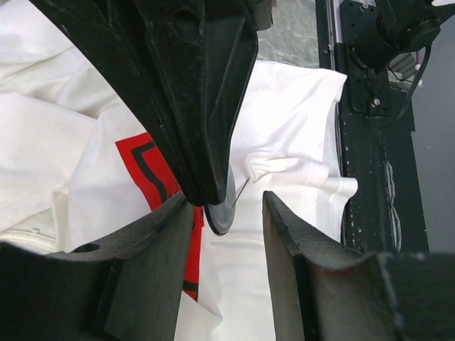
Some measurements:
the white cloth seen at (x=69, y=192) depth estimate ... 22.6 cm.
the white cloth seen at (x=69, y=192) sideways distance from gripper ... 12.6 cm to the left.
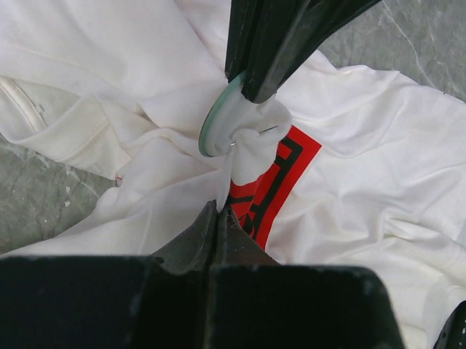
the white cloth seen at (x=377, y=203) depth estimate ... 25.9 cm.
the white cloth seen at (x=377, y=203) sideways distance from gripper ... 13.8 cm to the right.
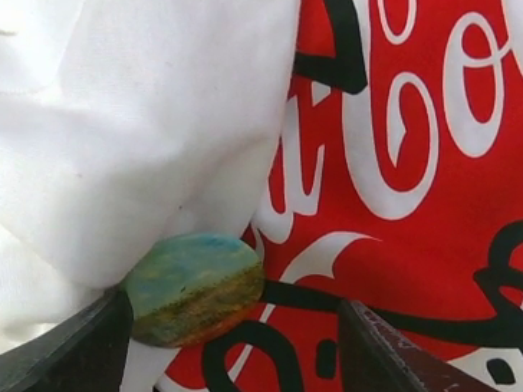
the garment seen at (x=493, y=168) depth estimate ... 16.5 cm.
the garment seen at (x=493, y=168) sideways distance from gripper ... 7.6 cm to the right.
